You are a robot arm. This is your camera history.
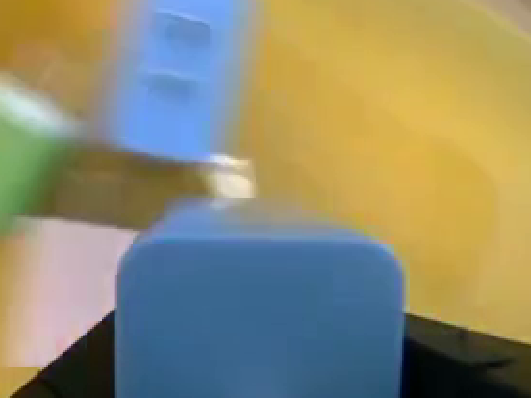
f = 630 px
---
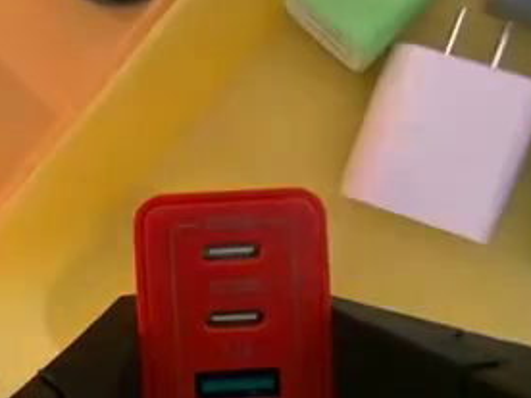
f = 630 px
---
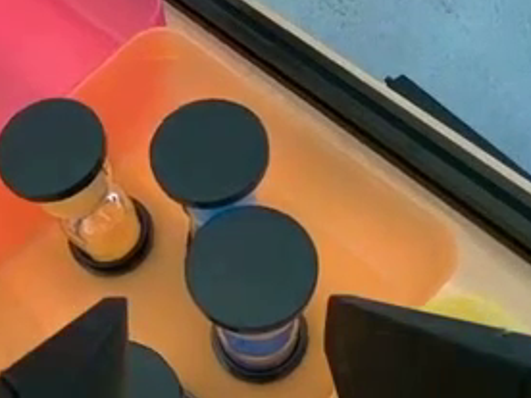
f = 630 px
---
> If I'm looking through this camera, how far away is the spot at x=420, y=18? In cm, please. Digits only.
148.2
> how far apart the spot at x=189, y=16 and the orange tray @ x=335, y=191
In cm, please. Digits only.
16.2
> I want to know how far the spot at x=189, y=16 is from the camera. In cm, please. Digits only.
39.3
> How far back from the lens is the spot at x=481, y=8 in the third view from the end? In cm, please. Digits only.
22.9
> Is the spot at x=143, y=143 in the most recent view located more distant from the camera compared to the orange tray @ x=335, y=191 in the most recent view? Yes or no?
Yes.
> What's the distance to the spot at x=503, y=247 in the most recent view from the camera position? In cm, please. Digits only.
32.1
